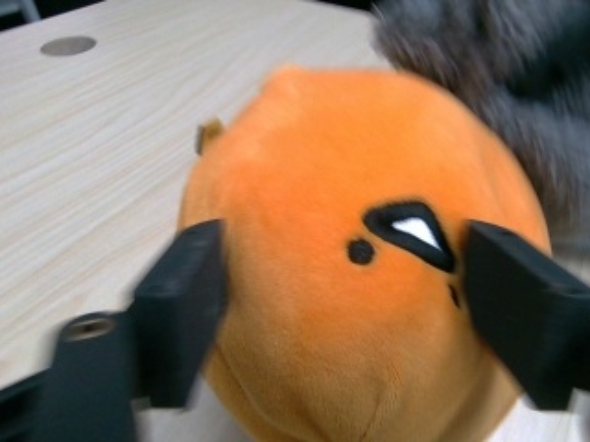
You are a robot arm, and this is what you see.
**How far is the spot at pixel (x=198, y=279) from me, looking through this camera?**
Approximately 7.3 cm.

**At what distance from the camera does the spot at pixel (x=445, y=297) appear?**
Approximately 8.6 cm.

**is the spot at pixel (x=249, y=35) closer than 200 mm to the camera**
No.

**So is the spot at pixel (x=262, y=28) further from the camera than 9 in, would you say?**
Yes.

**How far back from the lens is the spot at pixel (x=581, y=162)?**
Approximately 13.5 cm.

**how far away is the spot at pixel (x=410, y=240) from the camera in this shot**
Approximately 8.8 cm.

